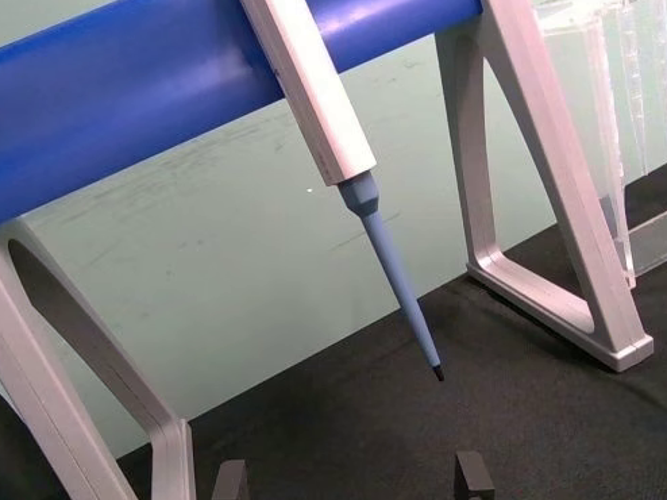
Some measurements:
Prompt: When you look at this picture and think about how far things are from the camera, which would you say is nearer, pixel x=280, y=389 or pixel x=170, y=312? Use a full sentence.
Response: Of pixel x=280, y=389 and pixel x=170, y=312, the shallower in depth is pixel x=280, y=389.

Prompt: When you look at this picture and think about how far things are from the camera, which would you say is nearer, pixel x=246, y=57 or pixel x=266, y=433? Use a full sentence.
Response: In this photo, of pixel x=246, y=57 and pixel x=266, y=433, the one closer to the camera is pixel x=246, y=57.

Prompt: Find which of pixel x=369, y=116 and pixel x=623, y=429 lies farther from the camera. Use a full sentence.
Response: Of pixel x=369, y=116 and pixel x=623, y=429, the one sitting further away is pixel x=369, y=116.

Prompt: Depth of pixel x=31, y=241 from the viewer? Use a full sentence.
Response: The range from the camera to pixel x=31, y=241 is 11.2 inches.

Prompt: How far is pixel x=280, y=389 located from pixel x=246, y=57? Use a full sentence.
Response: Pixel x=246, y=57 lies at a distance from pixel x=280, y=389 of about 10.1 inches.

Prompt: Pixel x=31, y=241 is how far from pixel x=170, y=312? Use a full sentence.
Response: Pixel x=31, y=241 lies at a distance from pixel x=170, y=312 of about 16.2 inches.

